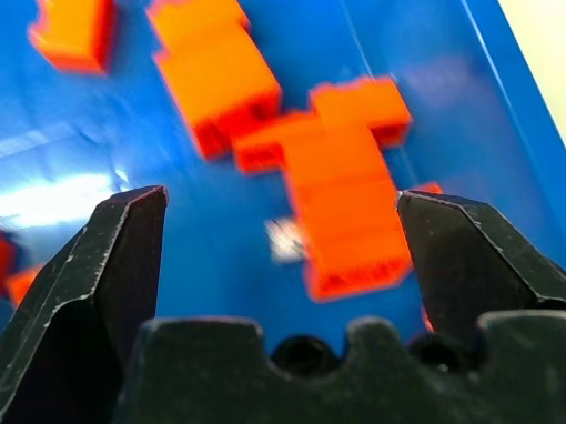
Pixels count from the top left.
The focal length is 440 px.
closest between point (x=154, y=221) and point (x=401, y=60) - point (x=154, y=221)
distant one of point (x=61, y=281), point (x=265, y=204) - point (x=265, y=204)
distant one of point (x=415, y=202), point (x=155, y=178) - point (x=155, y=178)
